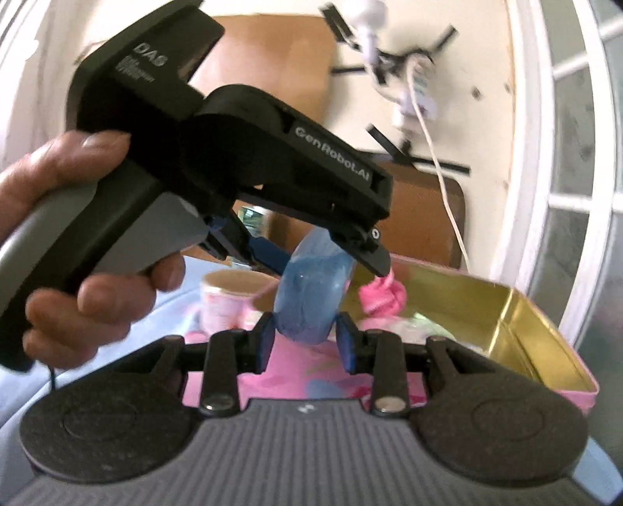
the spot at (492,351) camera range: 33.7 cm
deeper of the spot at (419,224) and the spot at (209,283): The spot at (419,224)
more distant of the spot at (315,297) / the spot at (229,159): The spot at (315,297)
farther one between the spot at (128,190) and the spot at (239,300): The spot at (239,300)
real distance the spot at (239,300) to the spot at (128,190): 18.0 cm
